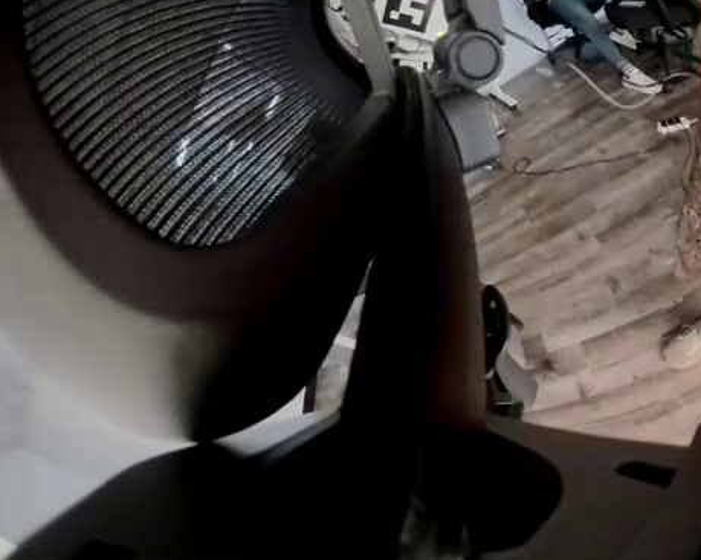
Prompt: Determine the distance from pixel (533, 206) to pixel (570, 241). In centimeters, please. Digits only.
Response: 30.5

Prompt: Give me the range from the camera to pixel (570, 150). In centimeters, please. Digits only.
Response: 84.1

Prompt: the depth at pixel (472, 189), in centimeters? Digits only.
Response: 138.3

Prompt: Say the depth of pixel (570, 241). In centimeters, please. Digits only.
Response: 72.8

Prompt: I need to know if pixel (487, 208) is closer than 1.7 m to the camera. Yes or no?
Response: Yes

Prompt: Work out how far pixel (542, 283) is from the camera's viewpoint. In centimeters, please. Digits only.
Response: 77.8

